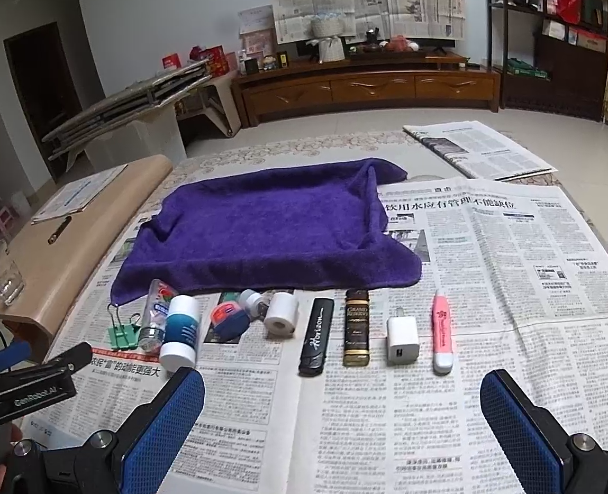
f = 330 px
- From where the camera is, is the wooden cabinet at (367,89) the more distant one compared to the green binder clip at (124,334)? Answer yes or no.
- yes
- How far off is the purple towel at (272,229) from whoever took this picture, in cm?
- around 43.0 cm
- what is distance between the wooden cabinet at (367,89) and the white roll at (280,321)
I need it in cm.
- around 205.1 cm
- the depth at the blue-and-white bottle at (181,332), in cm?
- around 28.8 cm
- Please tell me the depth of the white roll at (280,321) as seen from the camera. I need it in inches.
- around 11.4 in
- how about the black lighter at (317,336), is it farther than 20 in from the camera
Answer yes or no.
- no
